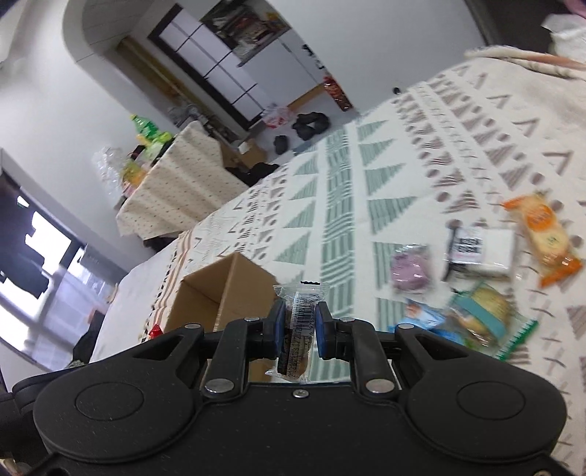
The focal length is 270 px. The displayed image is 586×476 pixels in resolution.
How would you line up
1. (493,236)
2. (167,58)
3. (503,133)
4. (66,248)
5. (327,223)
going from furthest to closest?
(167,58) > (66,248) > (327,223) > (503,133) > (493,236)

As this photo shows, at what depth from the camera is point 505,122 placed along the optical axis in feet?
0.903

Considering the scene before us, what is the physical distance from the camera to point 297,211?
519mm

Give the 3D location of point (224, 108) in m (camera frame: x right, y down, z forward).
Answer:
(-0.958, -1.672, 3.066)

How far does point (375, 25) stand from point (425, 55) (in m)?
0.317

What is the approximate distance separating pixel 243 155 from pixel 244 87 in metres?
1.387

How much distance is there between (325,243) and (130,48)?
12.010 feet

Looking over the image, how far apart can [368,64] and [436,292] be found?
141.5 cm

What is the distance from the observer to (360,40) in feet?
3.649

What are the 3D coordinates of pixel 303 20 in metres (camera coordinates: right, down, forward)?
(0.013, -1.118, 1.052)

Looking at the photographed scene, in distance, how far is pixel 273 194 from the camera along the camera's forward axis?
639 millimetres

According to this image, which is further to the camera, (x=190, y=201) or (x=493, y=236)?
(x=190, y=201)

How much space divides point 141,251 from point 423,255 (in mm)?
1884

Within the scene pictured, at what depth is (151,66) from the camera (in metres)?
2.472

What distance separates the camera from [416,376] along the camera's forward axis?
0.064m

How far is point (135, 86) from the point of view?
2.407 meters

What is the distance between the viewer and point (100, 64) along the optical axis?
127.3 centimetres

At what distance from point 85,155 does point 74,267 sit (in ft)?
4.626

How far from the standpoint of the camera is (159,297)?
29.64 inches

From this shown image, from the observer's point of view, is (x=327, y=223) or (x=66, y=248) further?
(x=66, y=248)

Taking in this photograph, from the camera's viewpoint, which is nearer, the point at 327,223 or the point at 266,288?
the point at 266,288

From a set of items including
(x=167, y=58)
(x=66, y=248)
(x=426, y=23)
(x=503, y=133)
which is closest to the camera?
(x=503, y=133)

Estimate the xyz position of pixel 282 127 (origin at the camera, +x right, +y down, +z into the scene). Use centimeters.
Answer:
(-17.0, -108.6, 244.6)
